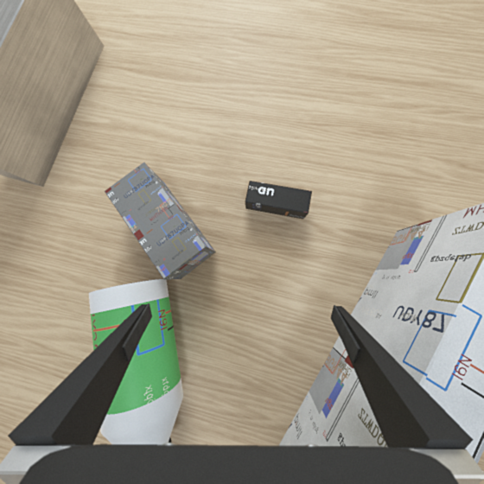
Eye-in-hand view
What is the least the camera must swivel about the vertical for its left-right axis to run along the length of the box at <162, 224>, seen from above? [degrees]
Approx. 53 degrees

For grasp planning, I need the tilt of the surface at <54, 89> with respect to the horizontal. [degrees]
Approx. 90 degrees

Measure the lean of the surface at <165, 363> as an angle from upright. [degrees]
Approx. 23 degrees

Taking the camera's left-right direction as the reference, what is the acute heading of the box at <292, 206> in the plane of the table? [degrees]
Approx. 12 degrees

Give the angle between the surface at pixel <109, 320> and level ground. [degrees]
Approx. 2 degrees

